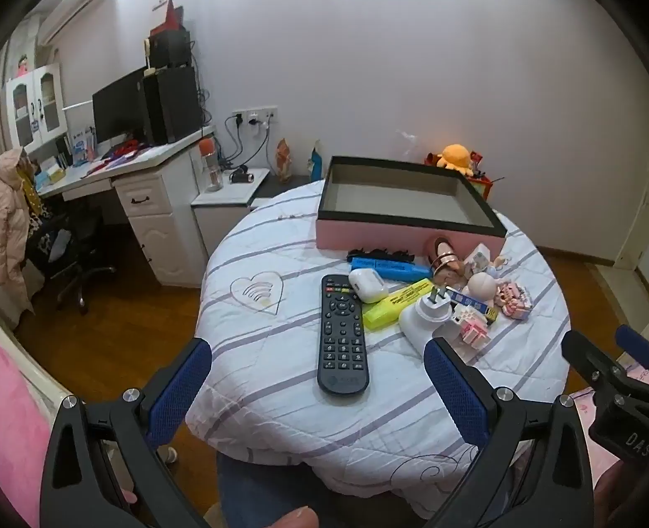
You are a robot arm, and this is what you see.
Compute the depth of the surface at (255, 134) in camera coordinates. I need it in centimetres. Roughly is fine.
The depth is 119 centimetres.
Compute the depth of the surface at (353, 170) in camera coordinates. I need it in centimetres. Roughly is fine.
The depth is 50 centimetres.
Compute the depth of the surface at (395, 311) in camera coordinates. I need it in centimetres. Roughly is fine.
The depth is 26 centimetres.
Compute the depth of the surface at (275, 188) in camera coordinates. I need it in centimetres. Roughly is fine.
The depth is 120 centimetres.
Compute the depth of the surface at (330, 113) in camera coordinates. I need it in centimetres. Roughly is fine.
The depth is 111 centimetres.
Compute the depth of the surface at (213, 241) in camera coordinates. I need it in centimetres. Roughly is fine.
The depth is 121 centimetres.
